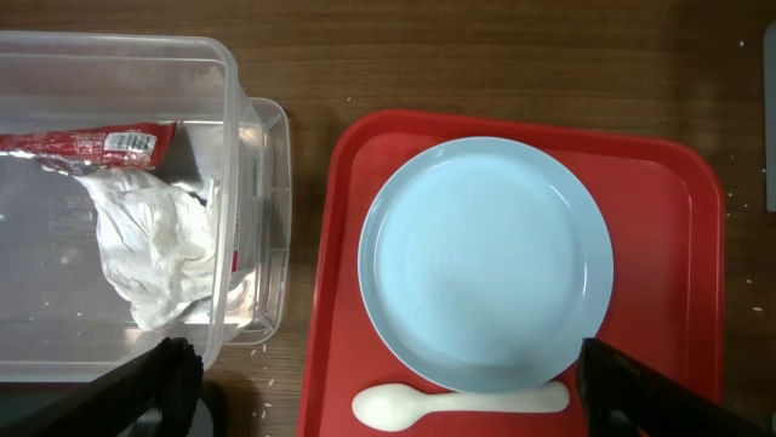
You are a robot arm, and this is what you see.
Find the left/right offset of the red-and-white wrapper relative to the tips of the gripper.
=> Left: 21.9 cm.
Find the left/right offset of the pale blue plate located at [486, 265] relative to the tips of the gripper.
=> Right: 7.5 cm.
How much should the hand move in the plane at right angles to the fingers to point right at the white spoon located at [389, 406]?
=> Right: 0.2 cm and down: 17.3 cm.
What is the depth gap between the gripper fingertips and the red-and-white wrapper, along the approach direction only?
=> 20.0 cm.
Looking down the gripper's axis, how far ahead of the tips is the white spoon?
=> 12.4 cm.
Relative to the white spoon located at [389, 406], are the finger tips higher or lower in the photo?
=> Higher.
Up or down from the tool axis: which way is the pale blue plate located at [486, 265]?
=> Down.
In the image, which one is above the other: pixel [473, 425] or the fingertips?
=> The fingertips.
